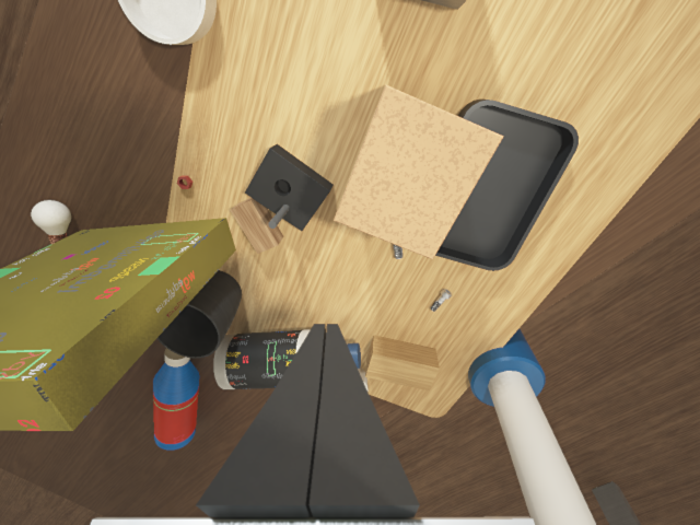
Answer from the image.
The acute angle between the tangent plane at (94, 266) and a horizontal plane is 90 deg.
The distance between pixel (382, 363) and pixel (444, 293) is 0.11 m.
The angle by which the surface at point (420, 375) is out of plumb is 90 deg.
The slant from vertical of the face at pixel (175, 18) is 90 deg.
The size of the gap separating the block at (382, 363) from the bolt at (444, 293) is 0.06 m.
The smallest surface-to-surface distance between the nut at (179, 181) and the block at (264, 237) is 0.05 m.
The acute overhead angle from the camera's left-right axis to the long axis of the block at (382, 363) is 11 deg.
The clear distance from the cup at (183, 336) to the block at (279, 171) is 0.11 m.
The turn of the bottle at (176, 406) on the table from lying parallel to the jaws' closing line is 74 deg.
